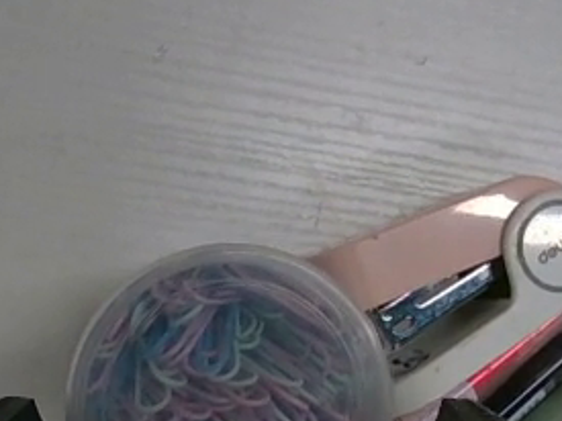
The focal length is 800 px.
[request] Check whether the surface at 84,360 lies at a greater depth than the surface at 325,82.
[reply] No
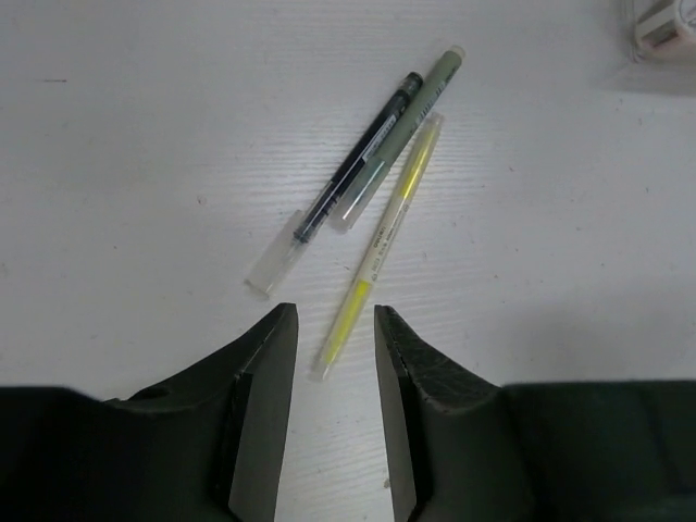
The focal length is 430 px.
[request] Check whether the surface at 668,299 lies at a greater depth than the surface at 37,362.
[reply] Yes
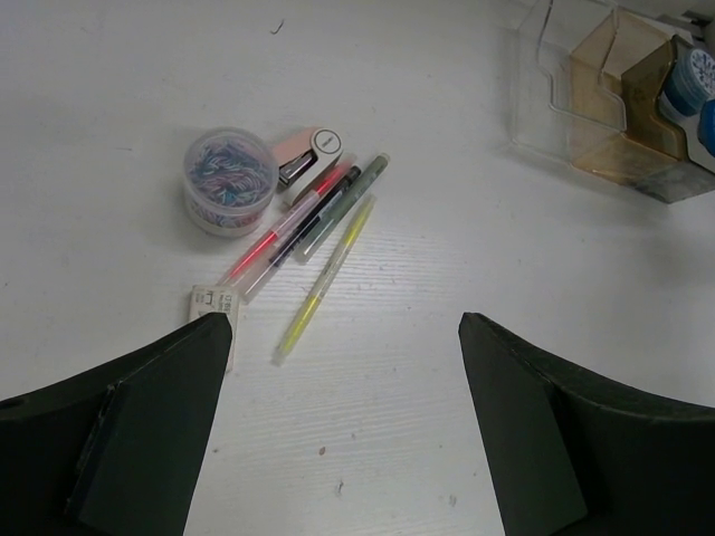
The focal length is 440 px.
[request] Check whether the surface at 1,266 lies at a greater depth than the surface at 370,163.
[reply] No
